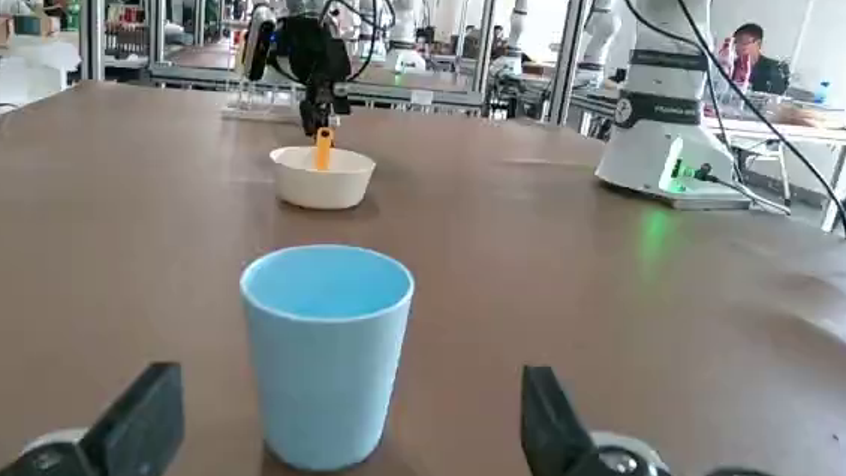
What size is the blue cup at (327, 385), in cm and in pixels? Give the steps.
Physical size: about 10.4 cm
Edge pixels: (327, 244), (327, 470)
Size in pixels = 470 - 244 = 226 px
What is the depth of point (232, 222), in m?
0.564
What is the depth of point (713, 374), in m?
0.386
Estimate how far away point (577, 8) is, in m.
1.527
